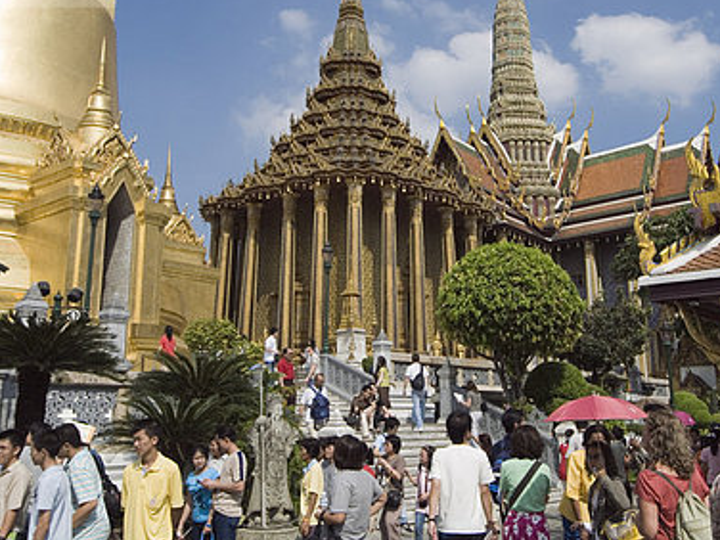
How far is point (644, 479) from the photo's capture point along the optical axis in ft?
11.9

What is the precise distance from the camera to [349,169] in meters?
28.9

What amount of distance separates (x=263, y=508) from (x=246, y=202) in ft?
79.8

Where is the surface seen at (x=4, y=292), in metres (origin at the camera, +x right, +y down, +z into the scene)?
(-8.45, 0.51, 18.62)

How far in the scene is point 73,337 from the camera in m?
7.86

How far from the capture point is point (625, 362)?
2749 cm

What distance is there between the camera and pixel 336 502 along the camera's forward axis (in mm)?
4516

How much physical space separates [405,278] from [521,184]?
44.3 feet

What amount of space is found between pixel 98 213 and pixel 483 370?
47.7ft

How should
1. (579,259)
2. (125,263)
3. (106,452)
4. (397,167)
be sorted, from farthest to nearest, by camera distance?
1. (579,259)
2. (397,167)
3. (125,263)
4. (106,452)

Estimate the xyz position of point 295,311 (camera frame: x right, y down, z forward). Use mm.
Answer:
(-2514, 1620, 30284)

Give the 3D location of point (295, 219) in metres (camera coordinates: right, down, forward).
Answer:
(-2.60, -2.09, 31.21)

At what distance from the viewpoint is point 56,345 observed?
25.5ft

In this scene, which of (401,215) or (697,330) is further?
(401,215)

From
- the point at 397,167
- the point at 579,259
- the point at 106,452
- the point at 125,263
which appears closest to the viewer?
the point at 106,452

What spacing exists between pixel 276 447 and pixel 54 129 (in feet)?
54.0

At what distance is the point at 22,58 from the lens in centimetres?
2298

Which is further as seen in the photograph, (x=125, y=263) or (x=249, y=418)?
(x=125, y=263)

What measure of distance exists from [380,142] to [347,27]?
6623mm

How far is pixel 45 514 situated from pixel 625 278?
31309mm

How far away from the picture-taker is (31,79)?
75.0 ft

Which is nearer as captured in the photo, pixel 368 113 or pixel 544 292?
pixel 544 292

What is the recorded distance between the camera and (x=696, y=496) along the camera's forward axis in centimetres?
359
